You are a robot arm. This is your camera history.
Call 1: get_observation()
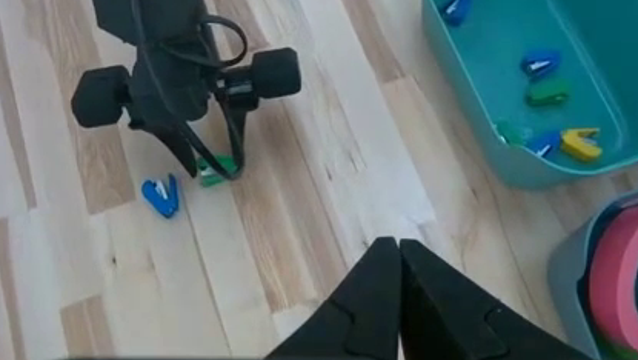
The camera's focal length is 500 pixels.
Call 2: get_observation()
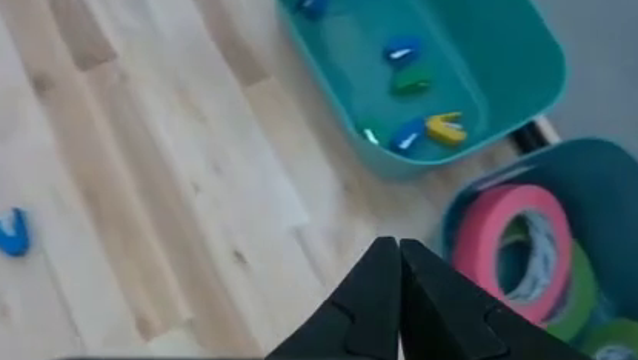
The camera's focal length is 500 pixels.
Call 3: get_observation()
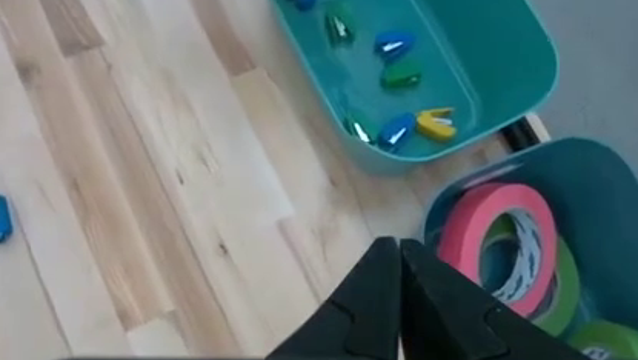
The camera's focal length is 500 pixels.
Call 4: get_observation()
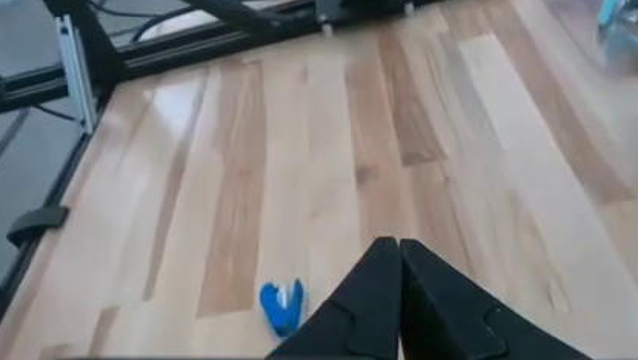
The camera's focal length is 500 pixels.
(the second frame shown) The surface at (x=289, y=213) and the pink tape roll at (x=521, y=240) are 218 millimeters apart.
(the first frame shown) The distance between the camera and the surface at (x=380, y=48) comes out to 527 millimeters.
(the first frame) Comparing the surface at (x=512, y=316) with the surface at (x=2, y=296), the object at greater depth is the surface at (x=2, y=296).
